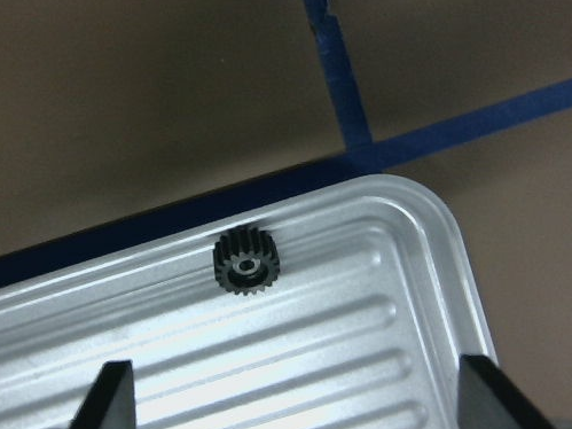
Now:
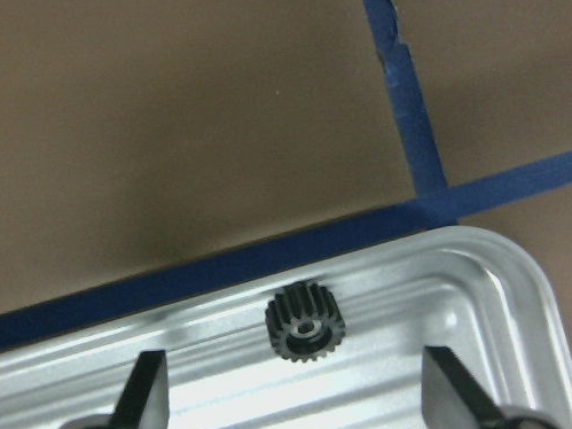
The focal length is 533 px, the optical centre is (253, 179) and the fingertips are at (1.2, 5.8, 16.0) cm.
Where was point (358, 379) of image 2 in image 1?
[296, 310]
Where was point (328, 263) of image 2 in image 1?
[266, 208]
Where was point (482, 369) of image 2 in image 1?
[405, 301]
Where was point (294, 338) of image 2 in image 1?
[236, 274]
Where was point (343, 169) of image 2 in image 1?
[281, 128]
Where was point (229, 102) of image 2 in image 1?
[182, 69]
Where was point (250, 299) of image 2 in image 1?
[200, 243]
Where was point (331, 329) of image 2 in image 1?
[267, 266]
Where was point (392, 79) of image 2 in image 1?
[323, 47]
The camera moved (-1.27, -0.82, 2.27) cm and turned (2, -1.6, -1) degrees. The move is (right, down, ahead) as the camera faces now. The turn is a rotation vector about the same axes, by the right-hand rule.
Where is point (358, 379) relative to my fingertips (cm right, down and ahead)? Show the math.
In image 1: (296, 310)
Lens distortion: small
Without the rotation = (296, 310) rotated by (-2, 1.6, 1) degrees = (309, 331)
Parallax in x = 309 - 358 = -49 px
Pixels from centre = 309 - 253 = 56 px
Depth = (focal length × move right - pixels from centre × move ahead) / parallax = (533 × (-1.27) - 56 × 2.27) / (-49) = (-676.91 - 127.12) / (-49) = -804.03 / (-49) = 16.4 cm
Right of the camera = (x - centre x) × depth / focal length = (358 - 253) × 16.4 / 533 = 3.2 cm
Down from the camera = (y - centre y) × depth / focal length = (379 - 179) × 16.4 / 533 = 6.2 cm
From the fingertips = (right, down, depth) - fingertips = (3.2, 6.2, 16.4) - (1.2, 5.8, 16.0) = (2.0, 0.4, 0.4) cm
If I closed now, would that point be between the fingertips? maybe
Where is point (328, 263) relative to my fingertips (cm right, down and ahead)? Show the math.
In image 1: (266, 208)
Lens distortion: small
Without the rotation = (266, 208) rotated by (-2, 1.6, 1) degrees = (280, 227)
Parallax in x = 280 - 328 = -48 px
Pixels from centre = 280 - 253 = 27 px
Depth = (focal length × move right - pixels from centre × move ahead) / parallax = (533 × (-1.27) - 27 × 2.27) / (-48) = (-676.91 - 61.29) / (-48) = -738.2 / (-48) = 15.4 cm
Right of the camera = (x - centre x) × depth / focal length = (328 - 253) × 15.4 / 533 = 2.2 cm
Down from the camera = (y - centre y) × depth / focal length = (263 - 179) × 15.4 / 533 = 2.4 cm
From the fingertips = (right, down, depth) - fingertips = (2.2, 2.4, 15.4) - (1.2, 5.8, 16.0) = (1.0, -3.4, -0.6) cm
If I closed now, would that point be between the fingertips? no
